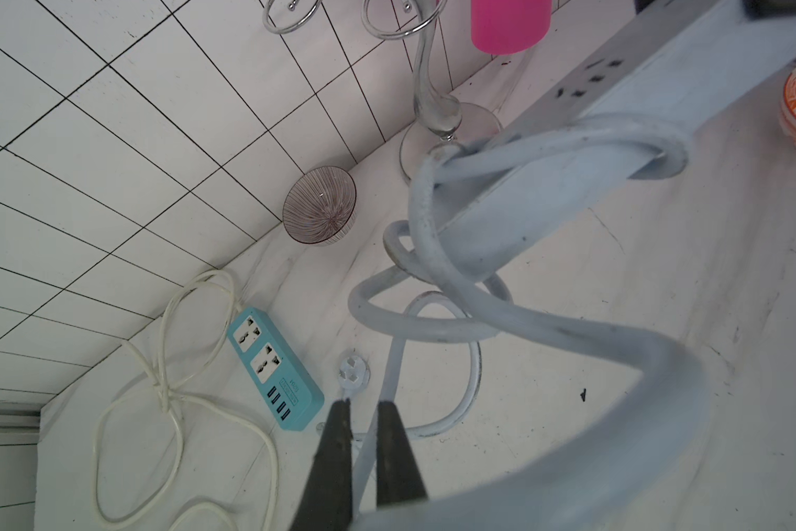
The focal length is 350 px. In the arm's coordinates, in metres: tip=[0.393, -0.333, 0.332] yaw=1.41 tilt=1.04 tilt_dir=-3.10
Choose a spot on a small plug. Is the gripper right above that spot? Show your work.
Small plug: pixel (353, 370)
Where the gripper would land: (461, 434)
Offset right in the image ~ -0.112 m
Offset up in the image ~ 0.062 m
Image right, in the arm's axes = (cos(yaw), sin(yaw)) = (cos(1.41), sin(1.41)) = (0.160, 0.987)
Image up, in the arm's axes = (-sin(yaw), cos(yaw)) = (-0.987, 0.160)
Move = offset right * image right + offset up * image up = -0.112 * (0.160, 0.987) + 0.062 * (-0.987, 0.160) = (-0.079, -0.101) m
Goal = tip + move = (0.393, -0.333) + (-0.079, -0.101) = (0.314, -0.434) m
Distance to move = sqrt((-0.079)**2 + (-0.101)**2) = 0.128 m
Lined up (within 0.02 m)? 0.128 >= 0.02, so no
